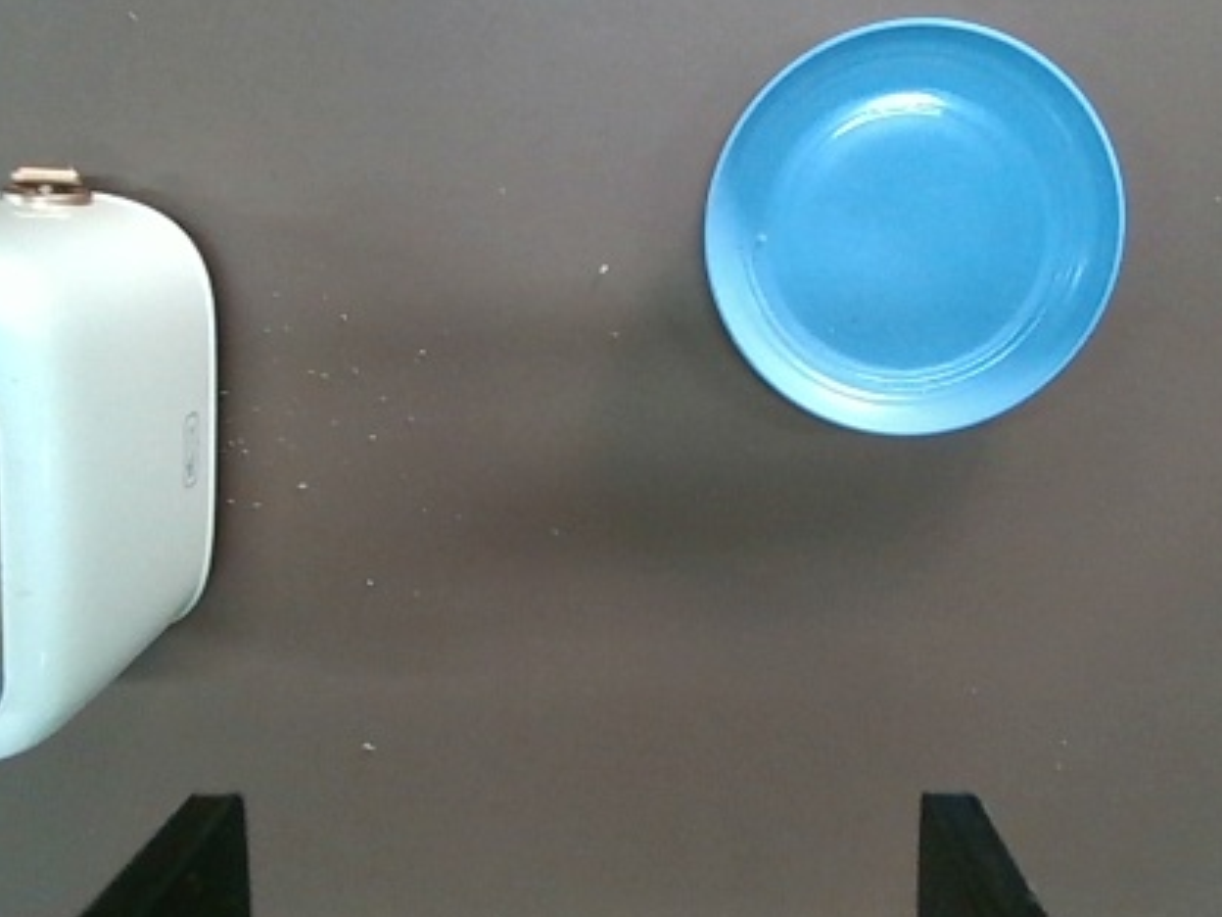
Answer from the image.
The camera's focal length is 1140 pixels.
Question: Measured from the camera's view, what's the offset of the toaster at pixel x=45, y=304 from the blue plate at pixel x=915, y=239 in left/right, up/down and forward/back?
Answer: Left 14.2 inches; down 1.6 inches; back 5.0 inches.

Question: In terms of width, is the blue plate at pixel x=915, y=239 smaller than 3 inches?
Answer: No.

